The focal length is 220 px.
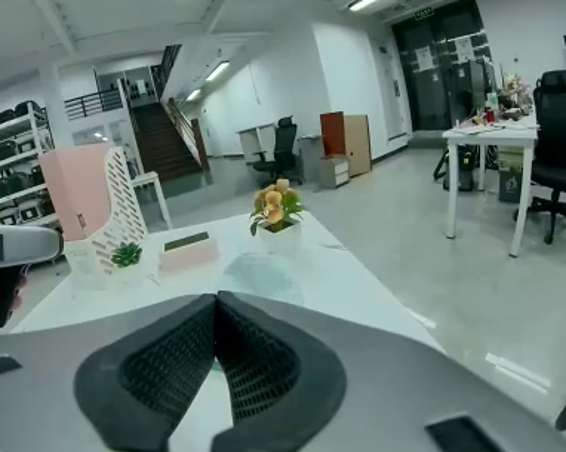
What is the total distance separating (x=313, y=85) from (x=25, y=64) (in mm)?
4237

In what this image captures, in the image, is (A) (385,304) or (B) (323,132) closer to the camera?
(A) (385,304)

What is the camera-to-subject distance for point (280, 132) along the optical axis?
3.395 metres

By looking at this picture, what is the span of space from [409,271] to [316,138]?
2410 millimetres

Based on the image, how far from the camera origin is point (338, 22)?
280.3cm

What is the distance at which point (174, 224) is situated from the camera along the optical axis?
2.779 meters

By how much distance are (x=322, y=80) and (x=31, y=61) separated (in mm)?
4197

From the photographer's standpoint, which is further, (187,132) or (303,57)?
(187,132)

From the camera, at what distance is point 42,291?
1393 mm

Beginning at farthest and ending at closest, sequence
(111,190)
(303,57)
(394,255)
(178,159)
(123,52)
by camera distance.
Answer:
(178,159) > (303,57) > (123,52) > (394,255) > (111,190)

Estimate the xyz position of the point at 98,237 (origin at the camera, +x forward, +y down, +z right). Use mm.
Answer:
(384, 43, -393)

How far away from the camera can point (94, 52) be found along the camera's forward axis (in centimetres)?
169.8

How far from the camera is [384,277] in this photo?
1.469 metres

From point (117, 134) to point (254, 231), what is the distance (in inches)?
174.53

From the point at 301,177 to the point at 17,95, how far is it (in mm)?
4727

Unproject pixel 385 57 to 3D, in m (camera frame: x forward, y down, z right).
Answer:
(3.597, -3.072, 2.196)

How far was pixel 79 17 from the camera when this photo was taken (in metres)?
1.127

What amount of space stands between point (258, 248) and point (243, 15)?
383.1 cm

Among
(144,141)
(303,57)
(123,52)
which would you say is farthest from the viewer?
(144,141)

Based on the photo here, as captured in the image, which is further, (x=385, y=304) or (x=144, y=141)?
(x=144, y=141)

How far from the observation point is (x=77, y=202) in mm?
330

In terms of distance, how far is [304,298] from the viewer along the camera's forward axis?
356 millimetres

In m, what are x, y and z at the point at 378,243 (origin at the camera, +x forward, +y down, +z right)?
(1.800, 0.150, 0.747)
